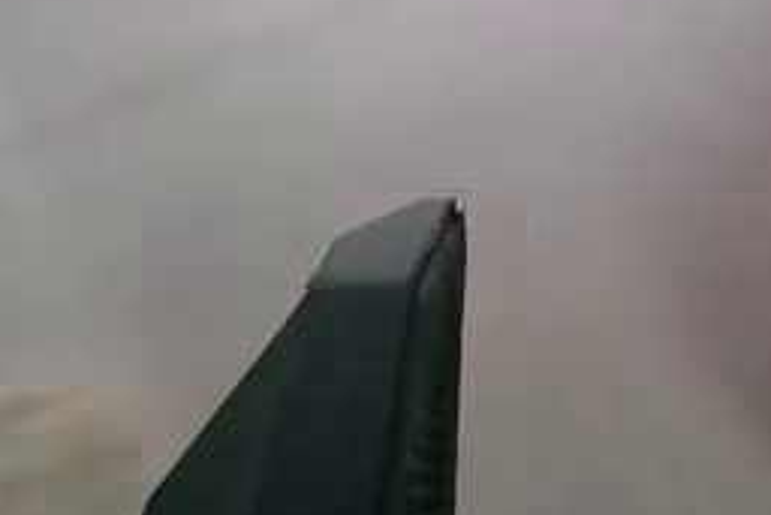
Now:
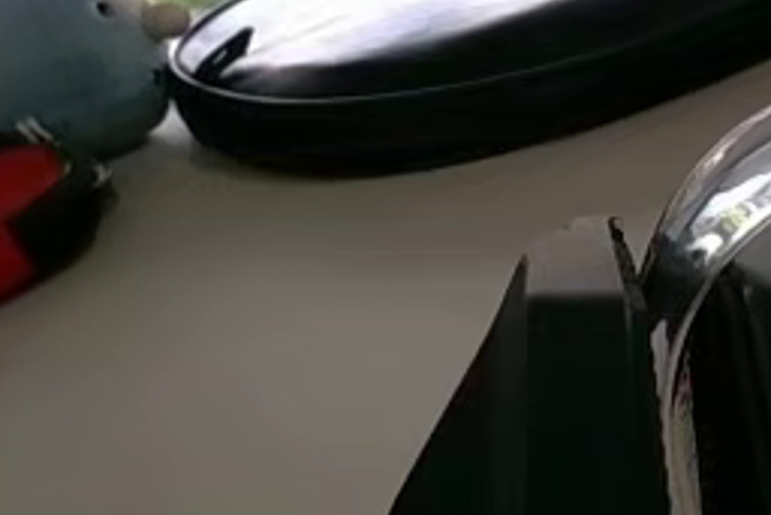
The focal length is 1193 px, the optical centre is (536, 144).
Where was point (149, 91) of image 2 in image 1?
out of view
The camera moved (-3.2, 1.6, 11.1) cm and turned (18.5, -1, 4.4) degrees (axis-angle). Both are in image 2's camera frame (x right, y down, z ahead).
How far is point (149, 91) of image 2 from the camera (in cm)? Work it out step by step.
In image 1: out of view, so can't triangulate
Depth ≈ 40.5 cm
